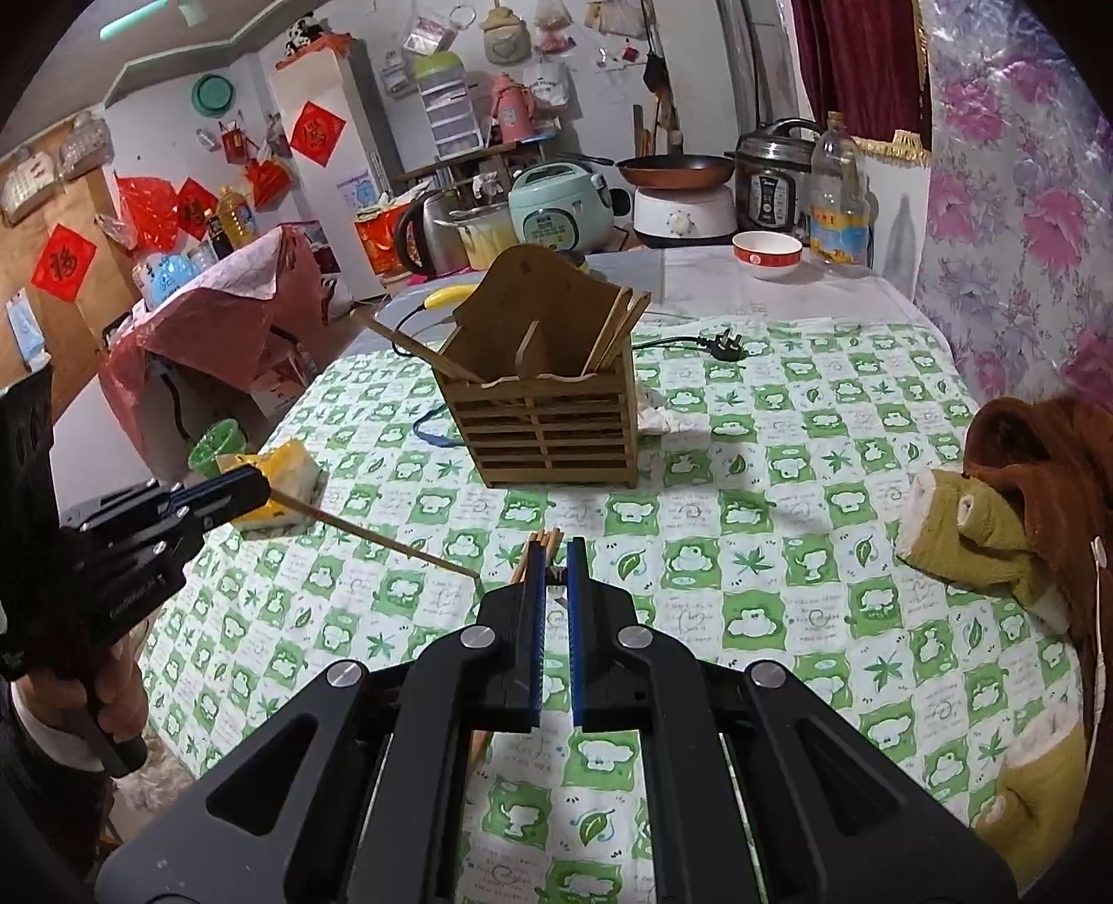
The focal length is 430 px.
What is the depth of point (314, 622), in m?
0.318
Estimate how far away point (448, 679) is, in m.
0.065
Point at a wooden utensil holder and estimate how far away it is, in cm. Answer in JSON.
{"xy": [550, 411], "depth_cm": 32.1}
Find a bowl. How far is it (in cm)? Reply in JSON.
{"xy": [767, 254], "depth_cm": 55.9}
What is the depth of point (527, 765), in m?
0.214
